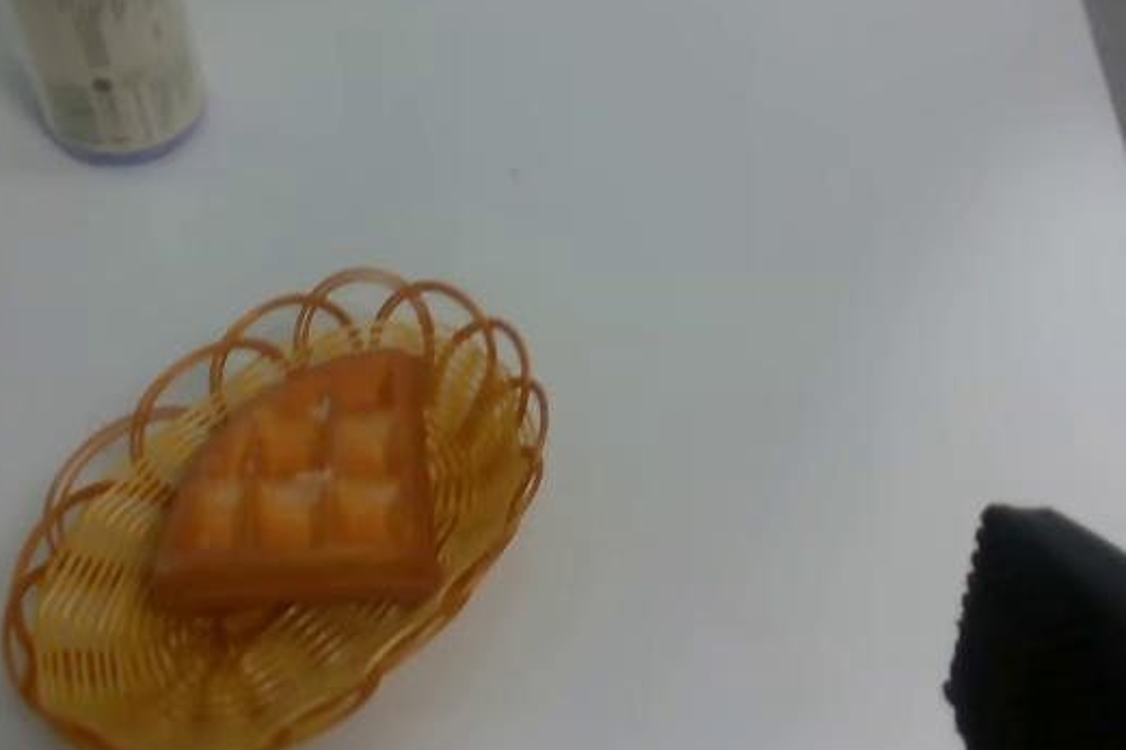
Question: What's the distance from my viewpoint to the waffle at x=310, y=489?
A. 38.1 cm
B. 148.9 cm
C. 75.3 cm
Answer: A.

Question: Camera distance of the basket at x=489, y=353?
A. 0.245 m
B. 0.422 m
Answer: B.

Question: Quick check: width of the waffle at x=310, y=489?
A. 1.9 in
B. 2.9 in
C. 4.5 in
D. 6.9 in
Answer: B.

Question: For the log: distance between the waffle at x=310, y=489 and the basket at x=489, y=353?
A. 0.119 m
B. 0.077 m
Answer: B.

